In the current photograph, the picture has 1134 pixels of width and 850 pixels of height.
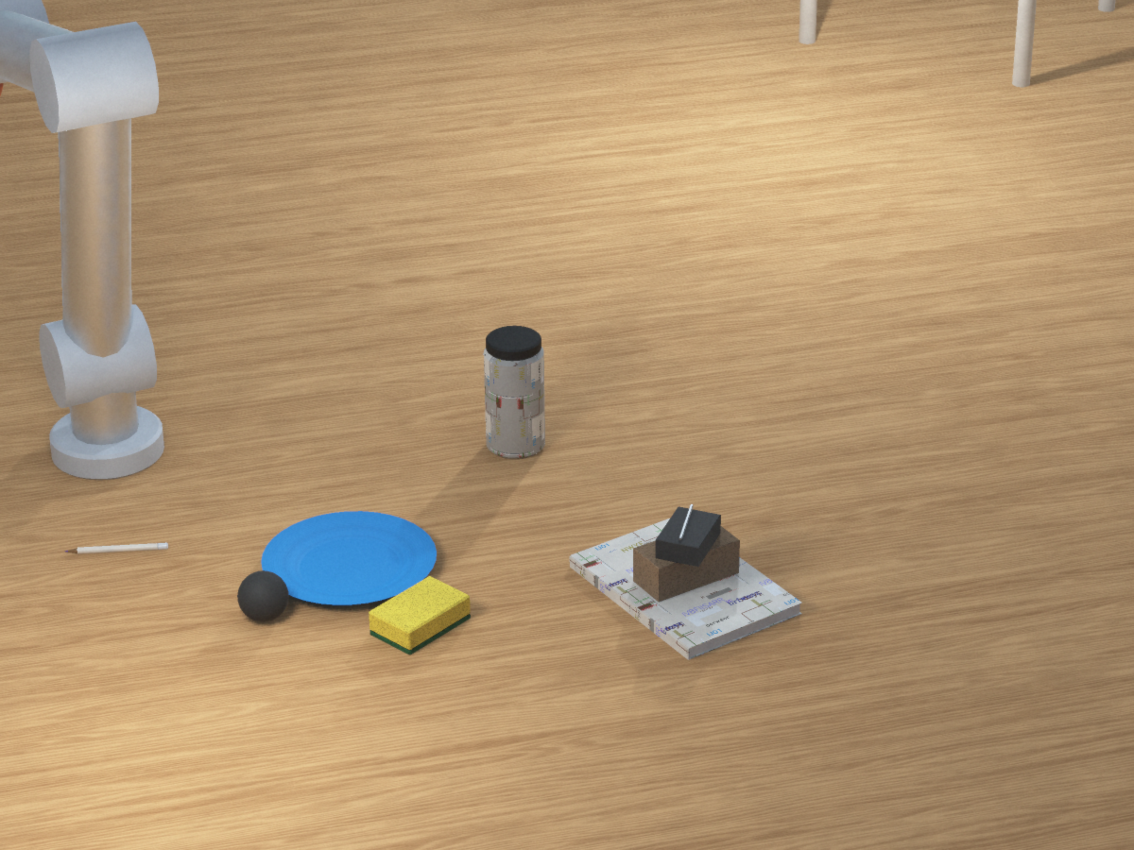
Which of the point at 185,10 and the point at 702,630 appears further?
the point at 185,10

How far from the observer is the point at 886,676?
290.9cm

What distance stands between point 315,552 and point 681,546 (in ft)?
1.449

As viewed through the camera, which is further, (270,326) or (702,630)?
(270,326)

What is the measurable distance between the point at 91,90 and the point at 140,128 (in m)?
1.290

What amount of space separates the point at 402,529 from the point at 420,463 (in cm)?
17.5

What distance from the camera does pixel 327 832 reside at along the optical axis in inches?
105.74

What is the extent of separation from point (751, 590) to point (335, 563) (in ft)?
1.575

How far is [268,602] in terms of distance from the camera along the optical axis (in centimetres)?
298.0

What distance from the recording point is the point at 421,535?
3.139 m

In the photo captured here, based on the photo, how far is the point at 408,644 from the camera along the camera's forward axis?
294.6 centimetres

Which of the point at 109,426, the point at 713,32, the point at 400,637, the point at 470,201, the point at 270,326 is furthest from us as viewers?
the point at 713,32

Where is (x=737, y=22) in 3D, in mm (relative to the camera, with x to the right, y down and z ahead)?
(289, -682, 4586)

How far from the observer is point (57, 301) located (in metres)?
3.702

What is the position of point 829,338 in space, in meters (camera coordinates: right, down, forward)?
(0.347, -0.114, 3.586)

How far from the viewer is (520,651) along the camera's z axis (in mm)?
2958

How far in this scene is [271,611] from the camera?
2986mm
